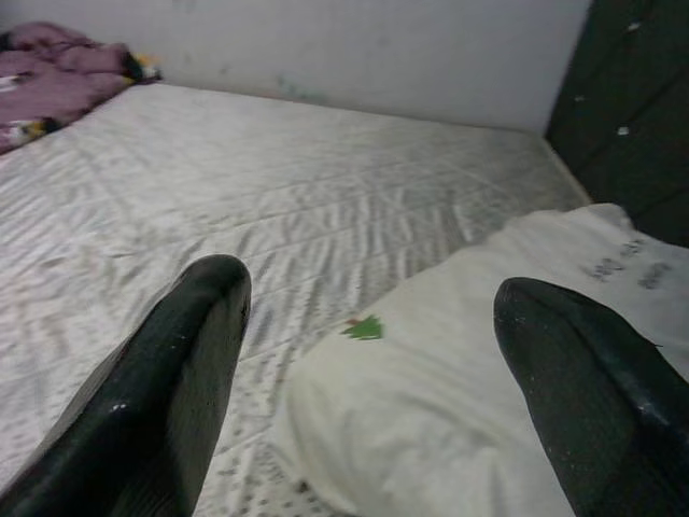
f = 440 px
What is the depth value of the spot at pixel (x=43, y=287) in centimeters? A rough figure will do.
63 cm
What is the true 3D distance from the spot at pixel (x=125, y=293) to the spot at pixel (x=537, y=208) in centimeters? A rough figure will do.
85 cm
Find out if the spot at pixel (x=537, y=208) is farther than 40 cm from the camera
Reply YES or NO.
YES
Need to know the nearer one: the spot at pixel (x=469, y=184) or the spot at pixel (x=125, y=293).
the spot at pixel (x=125, y=293)
I'd like the distance from the camera to the spot at pixel (x=332, y=414). Report lengths in centimeters. A rough figure will do.
40 cm
Could you estimate how far the spot at pixel (x=222, y=490) is from the camera in centimeters? A rough figure will do.
43 cm
Give me the range from the camera to the spot at pixel (x=367, y=333). Report lengths in centimeters. A rough figure will do.
45 cm
how far away is the spot at pixel (x=43, y=287) from the spot at pixel (x=367, y=333)
Report lengths in centimeters. A rough figure will do.
50 cm
